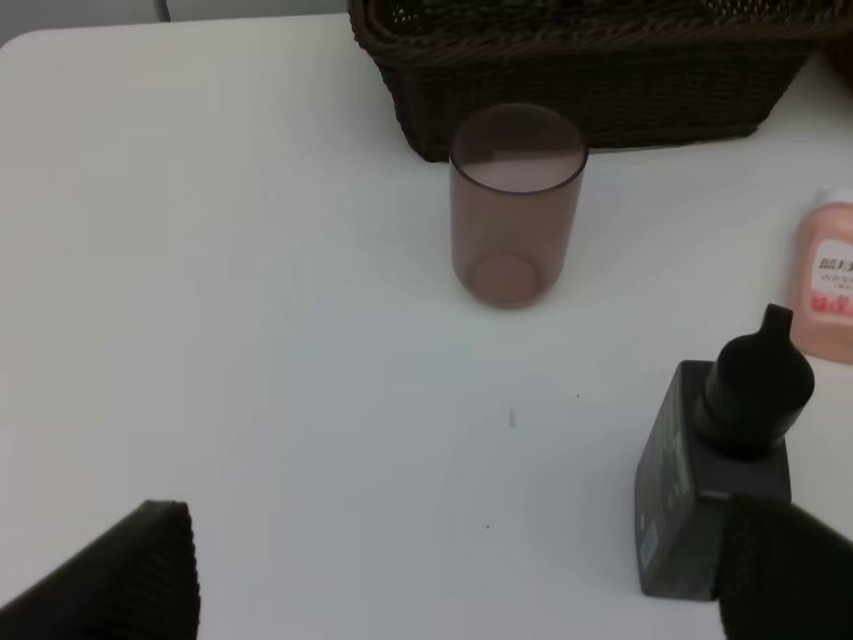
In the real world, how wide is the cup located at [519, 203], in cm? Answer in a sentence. The real width of the cup located at [519, 203] is roughly 6.1cm.
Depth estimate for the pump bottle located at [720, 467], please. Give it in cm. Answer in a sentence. In this image, the depth of the pump bottle located at [720, 467] is roughly 26.8cm.
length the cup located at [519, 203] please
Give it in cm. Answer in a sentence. Lengthwise, the cup located at [519, 203] comes in at around 10.5cm.
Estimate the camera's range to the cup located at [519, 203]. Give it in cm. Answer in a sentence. The cup located at [519, 203] has a depth from the camera of 36.8cm.
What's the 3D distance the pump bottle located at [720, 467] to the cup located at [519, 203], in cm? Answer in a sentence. The vector from the pump bottle located at [720, 467] to the cup located at [519, 203] has a length of 15.4cm.
